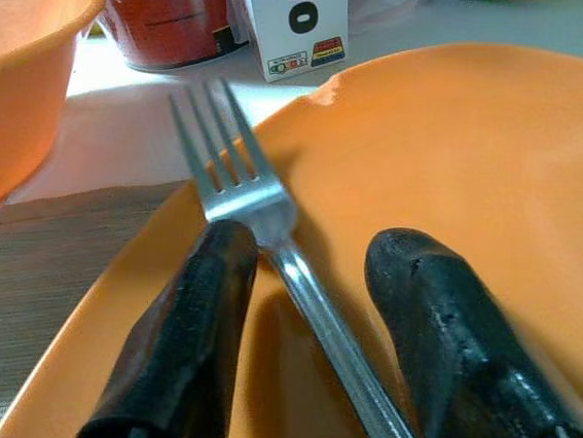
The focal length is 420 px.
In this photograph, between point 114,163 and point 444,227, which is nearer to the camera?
point 444,227

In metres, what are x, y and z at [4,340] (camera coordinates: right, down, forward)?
(-0.085, 0.036, 0.120)

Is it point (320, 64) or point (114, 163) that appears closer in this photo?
point (114, 163)

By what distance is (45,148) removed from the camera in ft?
0.589

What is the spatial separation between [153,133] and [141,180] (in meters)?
0.036

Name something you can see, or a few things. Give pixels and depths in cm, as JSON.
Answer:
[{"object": "fork", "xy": [290, 241], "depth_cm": 12.3}]

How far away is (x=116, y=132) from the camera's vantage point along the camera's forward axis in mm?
198

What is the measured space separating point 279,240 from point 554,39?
0.564 feet

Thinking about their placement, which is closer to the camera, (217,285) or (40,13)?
(217,285)

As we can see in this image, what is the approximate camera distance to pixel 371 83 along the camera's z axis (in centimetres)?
15.8

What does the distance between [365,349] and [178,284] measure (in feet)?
0.163

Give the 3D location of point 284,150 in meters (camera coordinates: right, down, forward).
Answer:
(-0.003, -0.024, 0.144)

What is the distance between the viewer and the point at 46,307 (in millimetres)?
127

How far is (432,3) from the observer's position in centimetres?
23.7

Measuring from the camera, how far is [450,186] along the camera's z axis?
0.424 ft

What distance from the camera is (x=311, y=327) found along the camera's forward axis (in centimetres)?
10.2

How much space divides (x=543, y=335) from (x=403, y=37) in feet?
0.563

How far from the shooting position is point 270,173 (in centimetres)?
13.3
